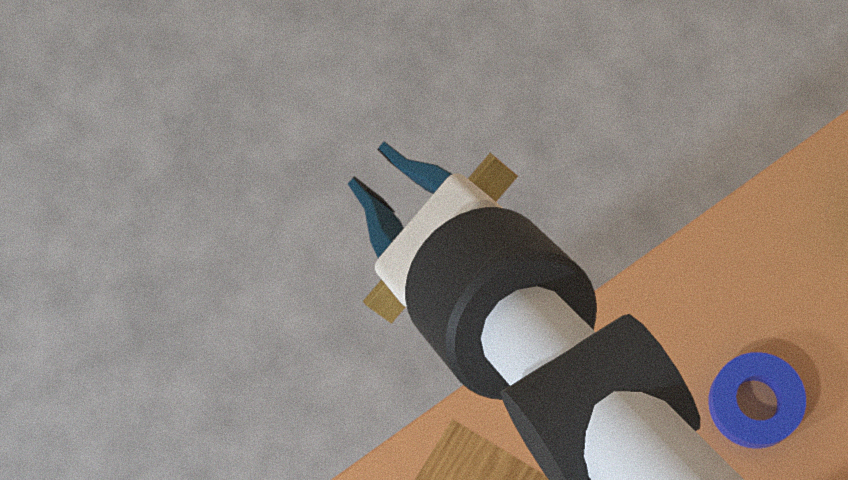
Prompt: How far from the camera would you say the spot at pixel (805, 164) is? Answer in mm. Tell me briefly.
Response: The camera is 1177 mm from the spot at pixel (805, 164).

Prompt: Say the depth of the spot at pixel (524, 202). Answer in mm. Tell me briefly.
Response: Somewhere near 2070 mm.

Prompt: What is the distance between the camera and the spot at pixel (572, 379)? Answer in mm. Tell me briefly.
Response: I'd estimate 614 mm.

